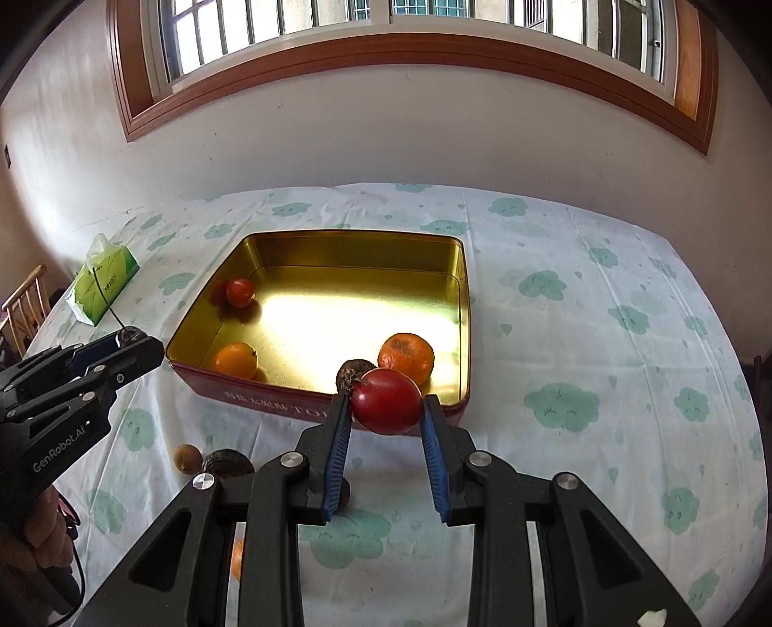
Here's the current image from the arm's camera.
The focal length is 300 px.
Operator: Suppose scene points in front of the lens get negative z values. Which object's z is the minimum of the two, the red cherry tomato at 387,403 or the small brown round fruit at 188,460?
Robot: the small brown round fruit
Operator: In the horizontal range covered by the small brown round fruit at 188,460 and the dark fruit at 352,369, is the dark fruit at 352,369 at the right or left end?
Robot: right
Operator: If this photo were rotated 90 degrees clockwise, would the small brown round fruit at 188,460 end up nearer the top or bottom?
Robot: top
